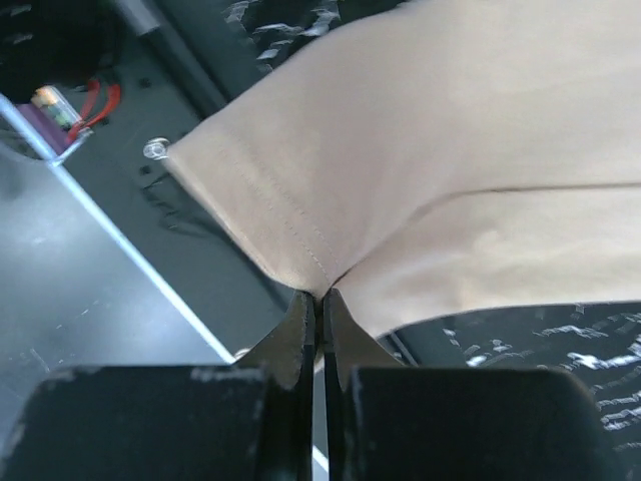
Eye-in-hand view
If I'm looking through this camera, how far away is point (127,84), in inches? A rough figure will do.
10in
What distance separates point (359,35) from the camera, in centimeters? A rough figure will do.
22cm
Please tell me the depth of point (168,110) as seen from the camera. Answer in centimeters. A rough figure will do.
26cm
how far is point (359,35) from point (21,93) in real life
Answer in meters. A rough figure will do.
0.18m
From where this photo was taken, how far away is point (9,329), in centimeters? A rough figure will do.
35cm
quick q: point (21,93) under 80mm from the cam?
nope
